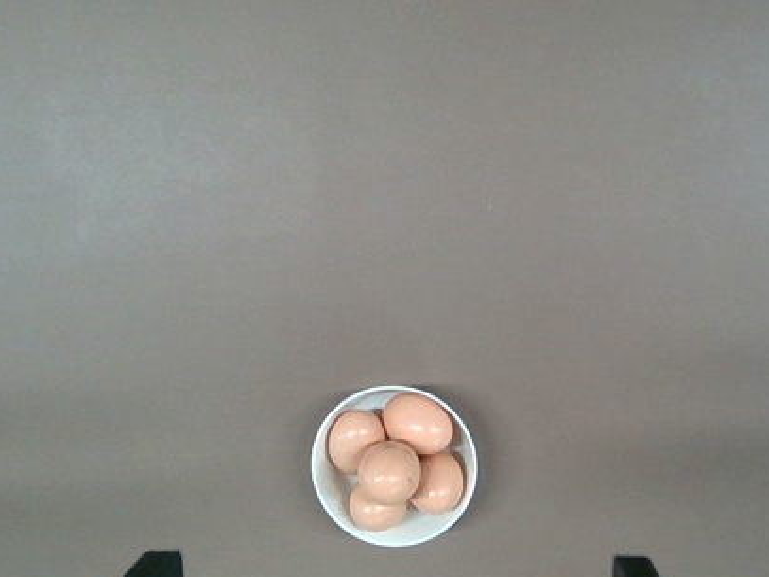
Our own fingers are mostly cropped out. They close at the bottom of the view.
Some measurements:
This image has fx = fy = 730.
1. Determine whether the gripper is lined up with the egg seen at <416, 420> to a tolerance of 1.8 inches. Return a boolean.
False
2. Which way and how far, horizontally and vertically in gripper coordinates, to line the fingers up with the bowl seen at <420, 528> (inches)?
0.4 inches left / 5.7 inches down.
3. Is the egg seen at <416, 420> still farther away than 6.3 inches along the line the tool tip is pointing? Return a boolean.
True
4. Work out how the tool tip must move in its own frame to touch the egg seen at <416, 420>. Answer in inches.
0.4 inches left / 2.4 inches down / 13.4 inches forward.
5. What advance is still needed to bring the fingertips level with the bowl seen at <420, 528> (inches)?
13.9 inches.
